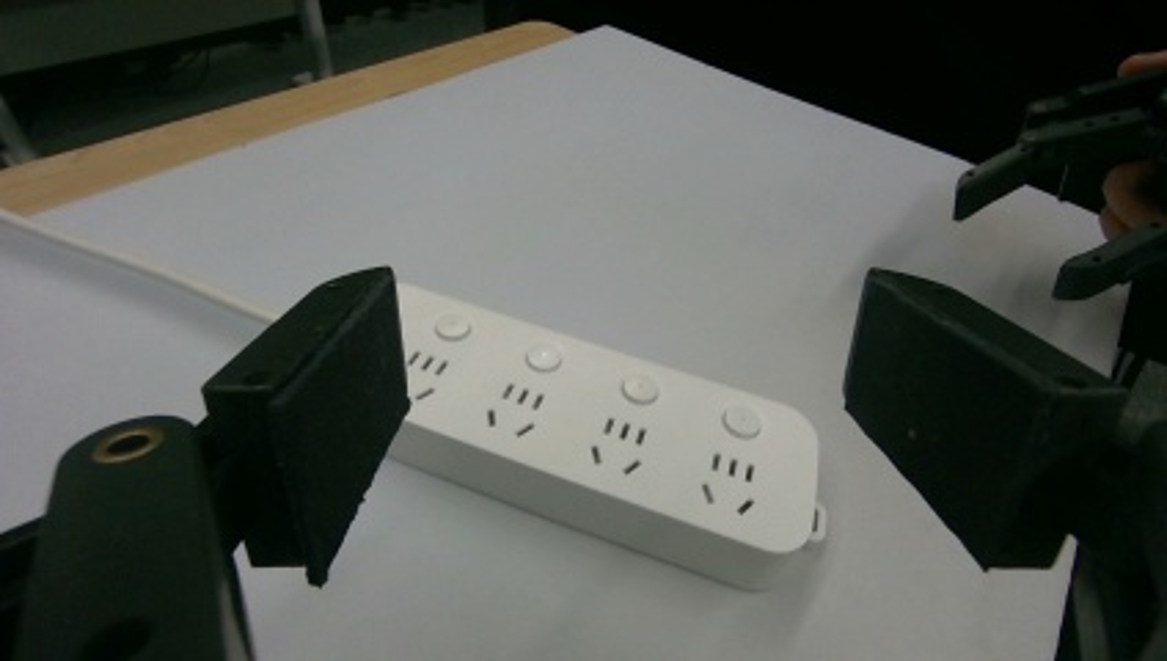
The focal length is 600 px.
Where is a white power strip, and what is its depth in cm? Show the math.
Location: (634, 450)
Edge pixels: (574, 523), (629, 356)
Apparent size = √((629 - 574)² + (523 - 356)²) = 176 px
Real size ≈ 7.2 cm
Depth = focal length · real size / apparent size = 600 · 7.2 / 176 = 24.5 cm
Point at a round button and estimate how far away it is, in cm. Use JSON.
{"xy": [739, 420], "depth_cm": 23.5}
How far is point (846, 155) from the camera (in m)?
0.48
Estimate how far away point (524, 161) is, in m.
0.43
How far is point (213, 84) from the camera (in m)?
1.91
